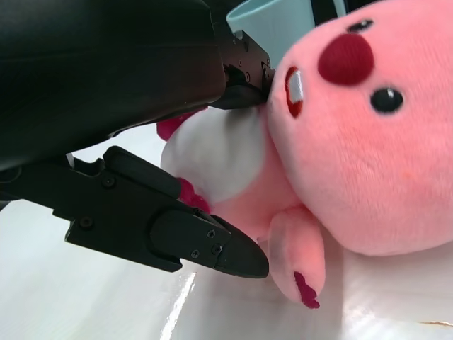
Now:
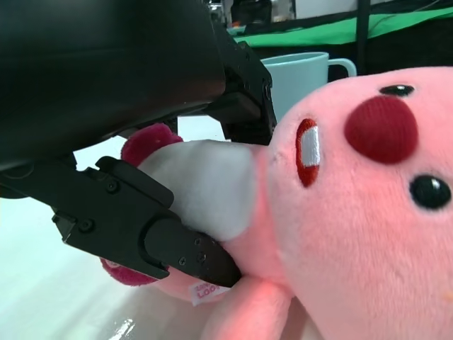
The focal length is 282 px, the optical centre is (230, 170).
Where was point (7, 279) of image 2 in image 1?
[94, 271]
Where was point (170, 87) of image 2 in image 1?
on the gripper
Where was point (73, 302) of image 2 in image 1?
[149, 276]
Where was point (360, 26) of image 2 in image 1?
out of view
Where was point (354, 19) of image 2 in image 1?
out of view
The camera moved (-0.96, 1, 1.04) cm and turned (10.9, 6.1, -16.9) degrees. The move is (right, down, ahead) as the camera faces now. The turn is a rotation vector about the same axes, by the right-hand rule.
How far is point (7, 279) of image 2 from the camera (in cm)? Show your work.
Same point in image 1: (94, 271)
Lens distortion: small
Corrected for the turn = (94, 271) rotated by (-10.9, -6.1, 16.9) degrees = (6, 288)
Disparity in y = 288 − 279 = 9 px, too small to triangulate
Estimated depth ≈ 18.2 cm
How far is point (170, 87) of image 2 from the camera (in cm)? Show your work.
Same point in image 1: it moves with the camera, so can't triangulate
Estimated depth ≈ 7.4 cm
